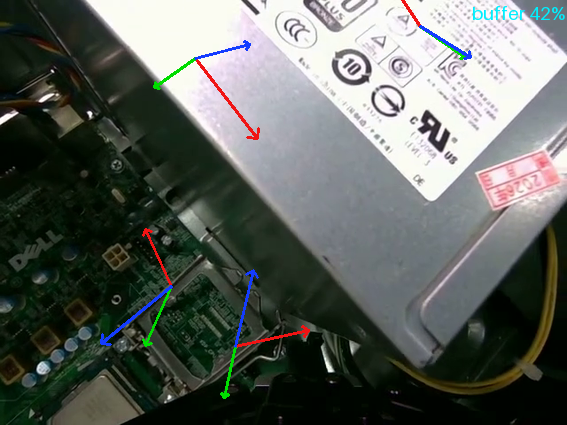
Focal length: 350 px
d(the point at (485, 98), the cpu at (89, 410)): 19.1 centimeters.
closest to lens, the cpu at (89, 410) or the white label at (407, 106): The white label.
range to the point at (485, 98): 6.0 centimeters.
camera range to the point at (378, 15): 6.1 centimeters.
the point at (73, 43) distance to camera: 10.2 centimeters.
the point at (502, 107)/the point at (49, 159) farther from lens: The point at (49, 159).
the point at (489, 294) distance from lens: 5.3 centimeters.
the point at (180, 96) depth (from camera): 5.4 centimeters.
